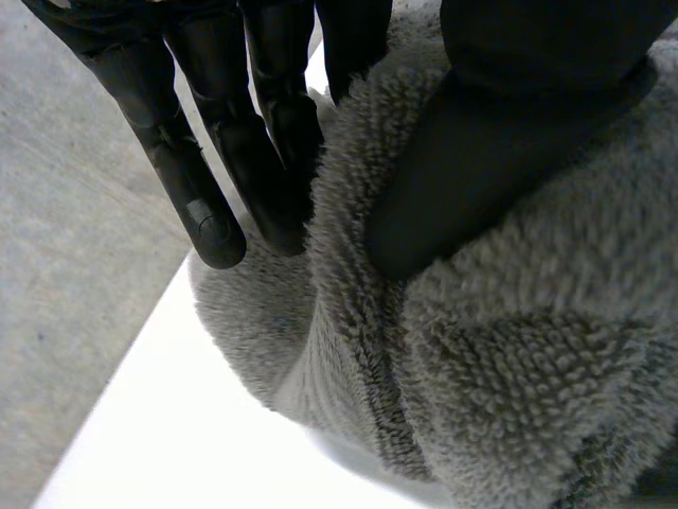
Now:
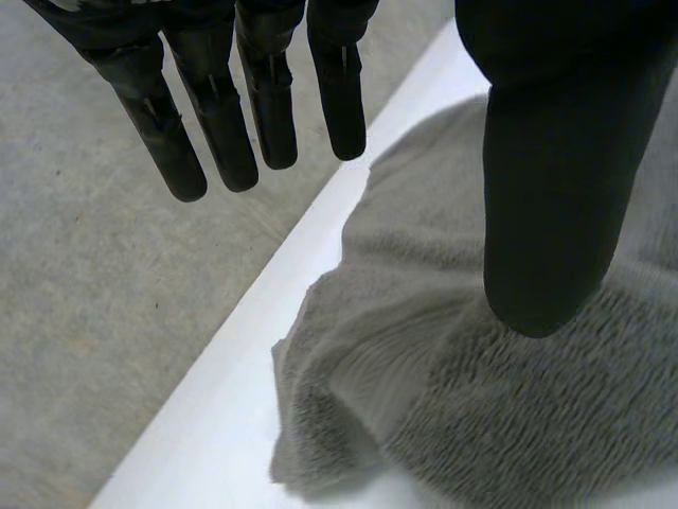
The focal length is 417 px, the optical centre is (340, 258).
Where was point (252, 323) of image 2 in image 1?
[161, 343]
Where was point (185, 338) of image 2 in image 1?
[85, 370]
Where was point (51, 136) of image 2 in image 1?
out of view
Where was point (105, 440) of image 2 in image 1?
out of view
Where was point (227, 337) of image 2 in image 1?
[135, 362]
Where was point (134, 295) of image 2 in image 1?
[6, 328]
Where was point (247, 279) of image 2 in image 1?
[155, 289]
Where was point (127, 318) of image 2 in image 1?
[1, 358]
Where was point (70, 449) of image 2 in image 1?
out of view
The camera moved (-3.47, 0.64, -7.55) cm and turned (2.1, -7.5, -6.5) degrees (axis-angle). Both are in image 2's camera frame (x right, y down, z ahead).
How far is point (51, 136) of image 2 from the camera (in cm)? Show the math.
In image 1: out of view, so can't triangulate
Depth by eye ≈ 56.9 cm
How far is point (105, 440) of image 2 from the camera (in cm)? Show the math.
In image 1: out of view, so can't triangulate
Depth by eye ≈ 60.0 cm
